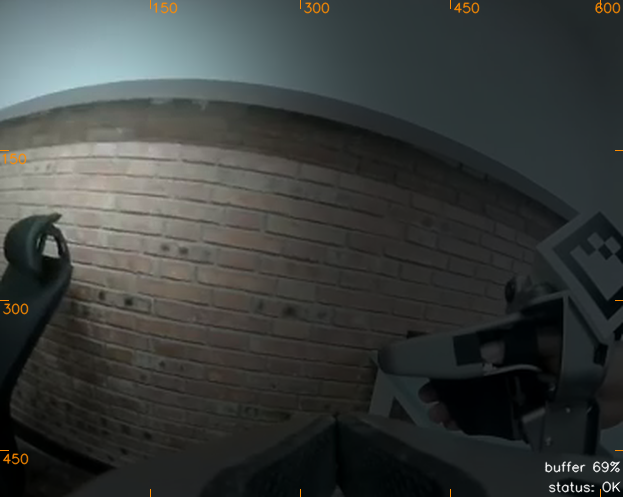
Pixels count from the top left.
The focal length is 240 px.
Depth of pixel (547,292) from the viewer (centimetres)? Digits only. 11.1
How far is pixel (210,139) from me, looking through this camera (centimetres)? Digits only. 72.5
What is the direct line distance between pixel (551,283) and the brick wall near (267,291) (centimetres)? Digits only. 65.6
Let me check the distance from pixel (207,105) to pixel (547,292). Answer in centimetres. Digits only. 92.6
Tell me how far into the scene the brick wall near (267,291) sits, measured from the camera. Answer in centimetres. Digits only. 69.6
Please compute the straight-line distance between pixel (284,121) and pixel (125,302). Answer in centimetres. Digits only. 74.5
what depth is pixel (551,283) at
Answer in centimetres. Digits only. 11.4
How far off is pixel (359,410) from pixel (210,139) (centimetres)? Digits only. 99.0
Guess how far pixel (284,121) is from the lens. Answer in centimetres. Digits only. 74.5
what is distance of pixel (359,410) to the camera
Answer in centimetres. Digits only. 67.7
